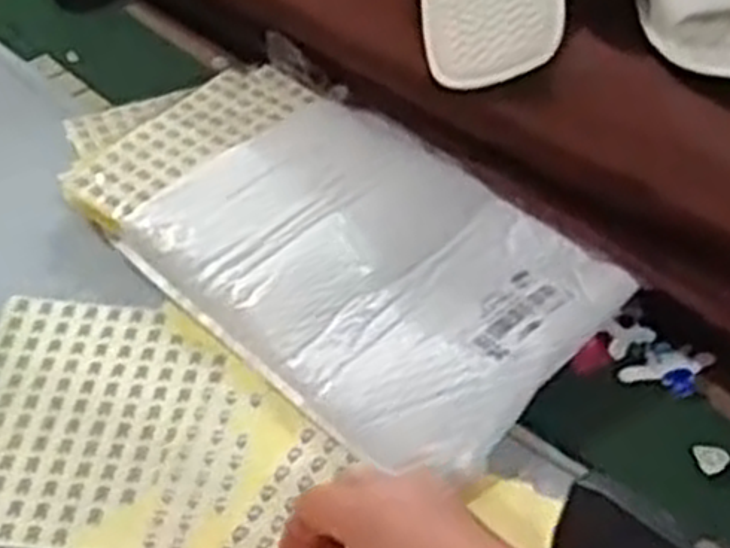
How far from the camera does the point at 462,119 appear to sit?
710 mm

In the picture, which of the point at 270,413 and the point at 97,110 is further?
the point at 97,110

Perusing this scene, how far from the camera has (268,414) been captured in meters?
0.632

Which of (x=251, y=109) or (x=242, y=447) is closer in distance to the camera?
(x=242, y=447)

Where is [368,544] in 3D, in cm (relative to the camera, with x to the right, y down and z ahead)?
(0.2, 11.4, 48.4)

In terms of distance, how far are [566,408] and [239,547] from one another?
7.88 inches

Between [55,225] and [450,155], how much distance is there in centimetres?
25.8

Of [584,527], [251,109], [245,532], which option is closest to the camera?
[584,527]

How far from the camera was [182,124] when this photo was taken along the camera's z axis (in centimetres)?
77.1

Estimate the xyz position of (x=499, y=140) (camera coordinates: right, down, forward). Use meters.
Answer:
(0.083, -0.082, 0.700)

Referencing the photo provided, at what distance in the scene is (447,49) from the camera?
0.708m

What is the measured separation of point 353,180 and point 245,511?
237 mm

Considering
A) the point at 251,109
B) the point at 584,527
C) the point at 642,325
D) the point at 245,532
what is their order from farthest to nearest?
the point at 251,109
the point at 642,325
the point at 245,532
the point at 584,527

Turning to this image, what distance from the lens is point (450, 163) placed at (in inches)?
29.27

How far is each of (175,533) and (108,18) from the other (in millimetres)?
490

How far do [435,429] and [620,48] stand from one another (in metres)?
0.273

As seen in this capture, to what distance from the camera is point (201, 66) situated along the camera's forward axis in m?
0.879

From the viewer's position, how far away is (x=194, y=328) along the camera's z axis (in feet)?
2.218

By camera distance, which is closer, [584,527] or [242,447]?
[584,527]

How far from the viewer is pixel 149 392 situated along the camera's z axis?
2.123 ft

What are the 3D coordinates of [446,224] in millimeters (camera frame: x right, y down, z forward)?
(50, -31, 706)

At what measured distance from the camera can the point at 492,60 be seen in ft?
2.269

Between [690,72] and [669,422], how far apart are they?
0.686 feet
